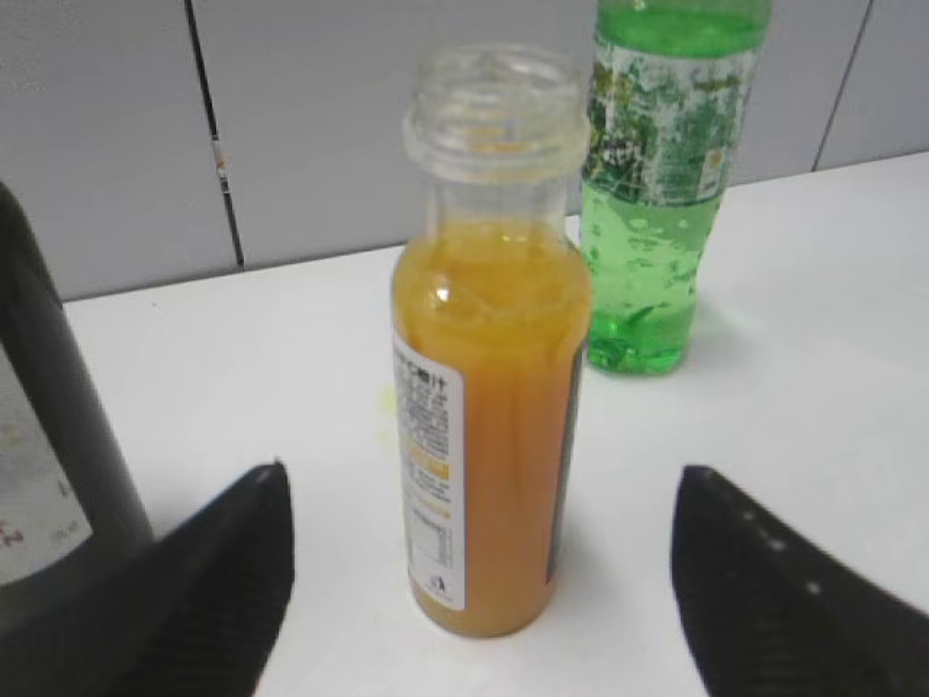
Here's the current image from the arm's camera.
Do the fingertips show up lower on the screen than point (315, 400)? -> Yes
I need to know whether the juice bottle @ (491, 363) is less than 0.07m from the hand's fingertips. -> Yes
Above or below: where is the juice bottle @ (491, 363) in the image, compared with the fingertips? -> Above
